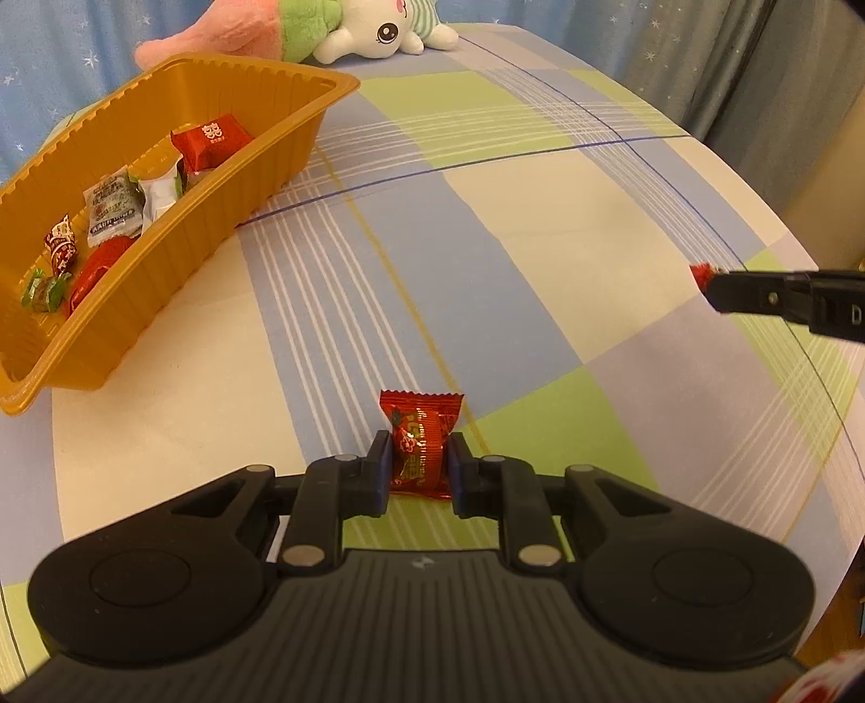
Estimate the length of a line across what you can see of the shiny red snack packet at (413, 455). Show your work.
Real size ≈ 3.9 cm
Edges: (408, 492), (422, 393)
Apparent size = √((422 - 408)² + (492 - 393)²) = 100 px
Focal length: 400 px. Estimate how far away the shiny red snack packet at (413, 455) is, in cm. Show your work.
Distance = focal length · real size / apparent size = 400 · 3.9 / 100 = 15.6 cm
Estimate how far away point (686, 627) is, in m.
0.037
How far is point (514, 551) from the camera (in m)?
0.061
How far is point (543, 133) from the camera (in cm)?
32.5
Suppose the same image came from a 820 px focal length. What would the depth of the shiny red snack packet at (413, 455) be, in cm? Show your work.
Distance = focal length · real size / apparent size = 820 · 3.9 / 100 = 32.0 cm
